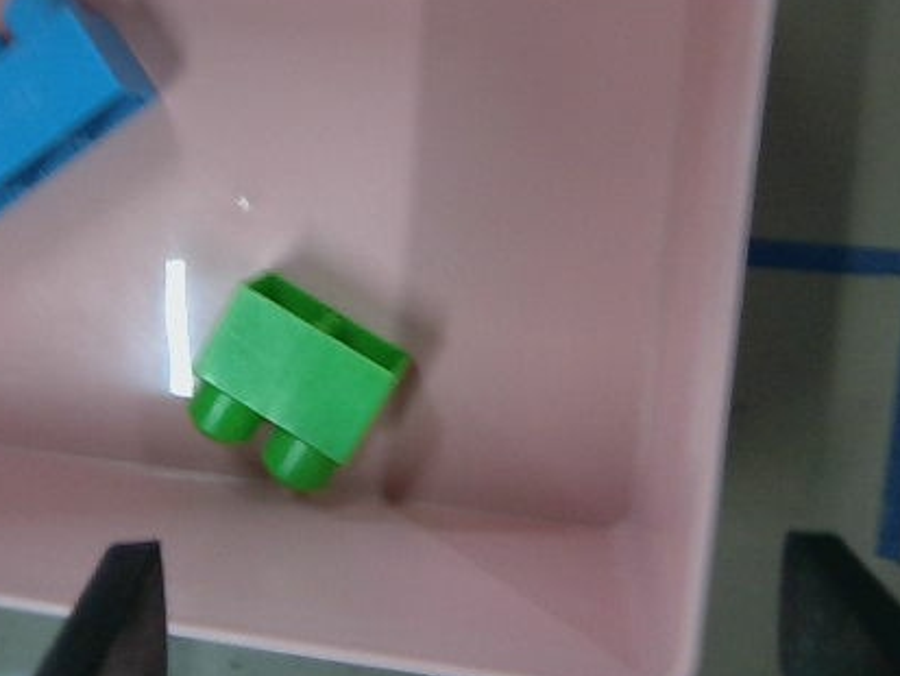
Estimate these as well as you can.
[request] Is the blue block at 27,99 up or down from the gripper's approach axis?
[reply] To aim directly at the blue block at 27,99, the end effector must shift, in its own frame, up.
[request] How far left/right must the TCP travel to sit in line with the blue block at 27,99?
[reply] The arm's lateral step to align the jaws with the blue block at 27,99 is 14.0 centimeters left.
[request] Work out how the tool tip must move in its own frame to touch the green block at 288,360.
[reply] The TCP reaches the green block at 288,360 after a tool-frame translation of 4.8 centimeters left, 2.0 centimeters down and 18.9 centimeters forward.
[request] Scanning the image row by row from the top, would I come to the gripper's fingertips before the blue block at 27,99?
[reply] No.
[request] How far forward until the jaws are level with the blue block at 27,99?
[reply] To be level with the blue block at 27,99, the gripper must still advance 20.3 centimeters.
